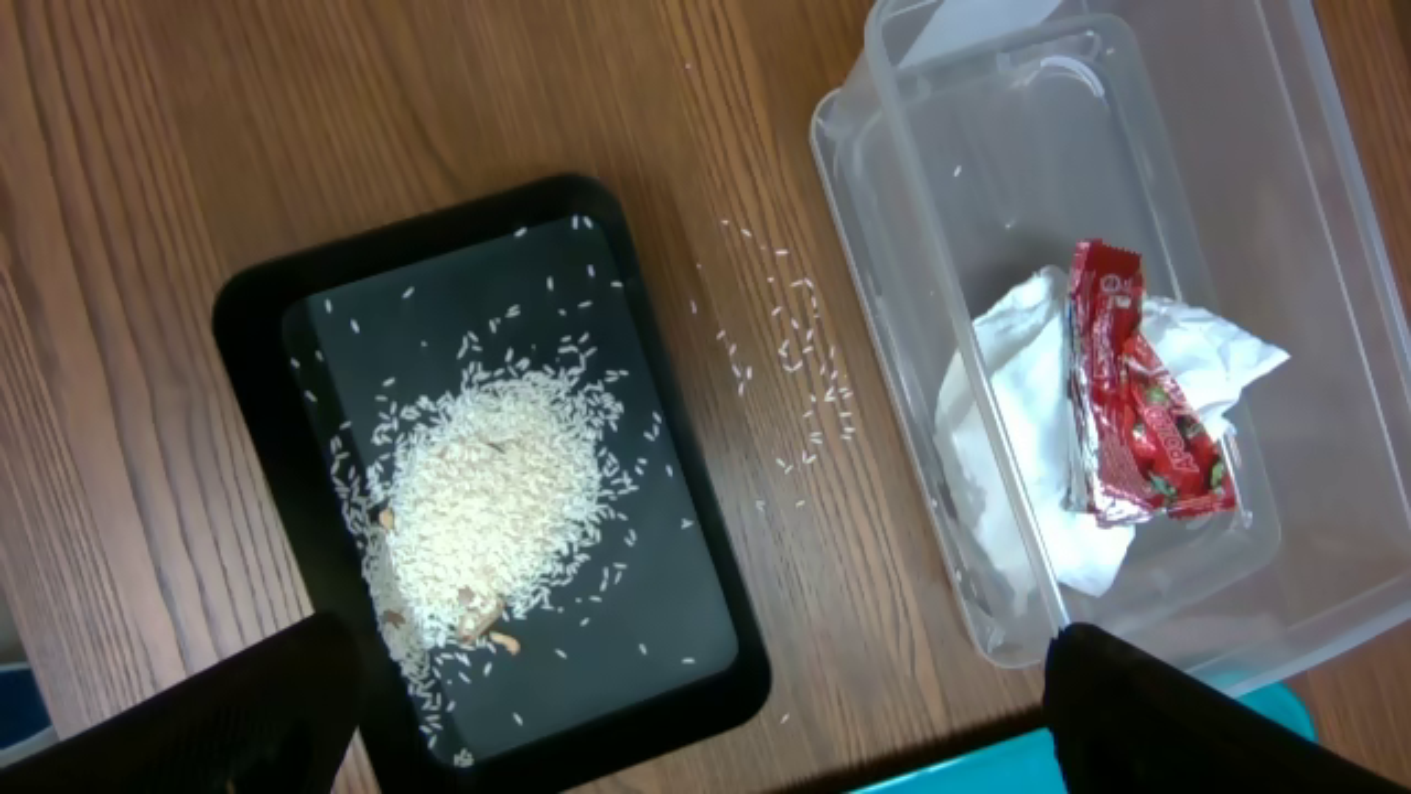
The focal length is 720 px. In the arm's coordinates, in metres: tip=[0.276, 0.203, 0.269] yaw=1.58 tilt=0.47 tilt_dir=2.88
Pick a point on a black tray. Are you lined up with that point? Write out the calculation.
Black tray: at (614, 704)
Spot straight below the gripper: (633, 462)
Error right in the image: about -0.009 m
Error up in the image: about -0.126 m
Image right, in the arm's axes = (cos(yaw), sin(yaw)) = (cos(1.58), sin(1.58)) = (-0.009, 1.000)
Image up, in the arm's axes = (-sin(yaw), cos(yaw)) = (-1.000, -0.009)
Move = error right * image right + error up * image up = -0.009 * (-0.009, 1.000) + (-0.126) * (-1.000, -0.009) = (0.126, -0.008) m
Target = tip + move = (0.276, 0.203) + (0.126, -0.008) = (0.402, 0.195) m
Distance to move = sqrt(0.126^2 + (-0.008)^2) = 0.126 m
Lined up (within 0.02 m)? 0.126 >= 0.02, so no
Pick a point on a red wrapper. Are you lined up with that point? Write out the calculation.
Red wrapper: at (1149, 464)
Spot straight below the gripper: (633, 462)
Error right in the image: about 0.238 m
Error up in the image: about 0.005 m
Image right, in the arm's axes = (cos(yaw), sin(yaw)) = (cos(1.58), sin(1.58)) = (-0.009, 1.000)
Image up, in the arm's axes = (-sin(yaw), cos(yaw)) = (-1.000, -0.009)
Move = error right * image right + error up * image up = 0.238 * (-0.009, 1.000) + 0.005 * (-1.000, -0.009) = (-0.007, 0.238) m
Target = tip + move = (0.276, 0.203) + (-0.007, 0.238) = (0.269, 0.441) m
Distance to move = sqrt((-0.007)^2 + 0.238^2) = 0.238 m
Lined up (within 0.02 m)? 0.238 >= 0.02, so no
